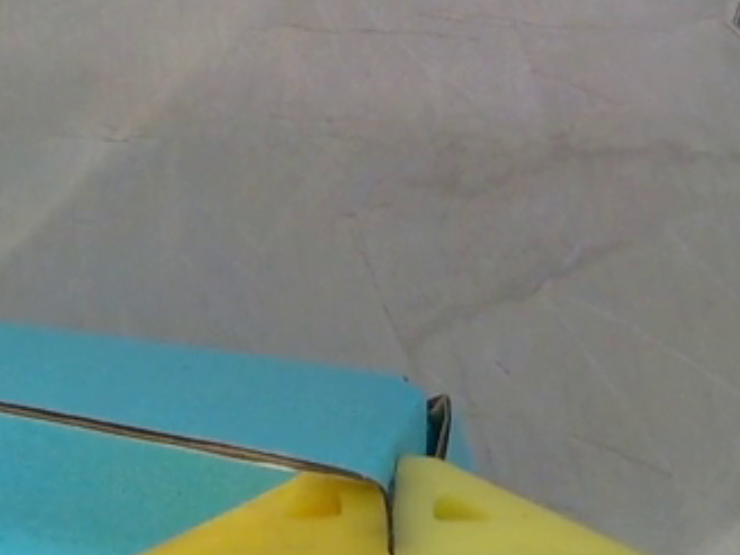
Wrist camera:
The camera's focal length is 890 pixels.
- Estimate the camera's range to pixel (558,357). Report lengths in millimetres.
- about 231 mm
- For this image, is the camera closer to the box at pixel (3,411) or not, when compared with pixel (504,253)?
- yes
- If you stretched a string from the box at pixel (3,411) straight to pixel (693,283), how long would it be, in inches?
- about 7.1 in
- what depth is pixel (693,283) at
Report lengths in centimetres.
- about 23.0 cm
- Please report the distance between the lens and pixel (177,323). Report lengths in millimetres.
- about 253 mm
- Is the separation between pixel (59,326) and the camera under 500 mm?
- yes
